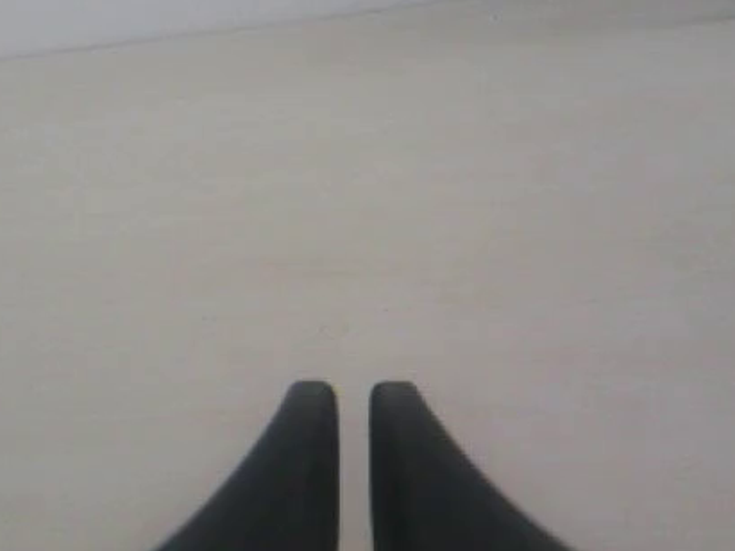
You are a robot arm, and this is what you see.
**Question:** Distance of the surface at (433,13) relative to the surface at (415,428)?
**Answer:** 0.584 metres

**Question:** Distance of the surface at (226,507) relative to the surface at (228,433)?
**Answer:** 0.274 metres

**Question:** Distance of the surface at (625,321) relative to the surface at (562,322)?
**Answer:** 0.025 metres

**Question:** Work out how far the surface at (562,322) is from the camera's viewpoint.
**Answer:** 0.374 metres

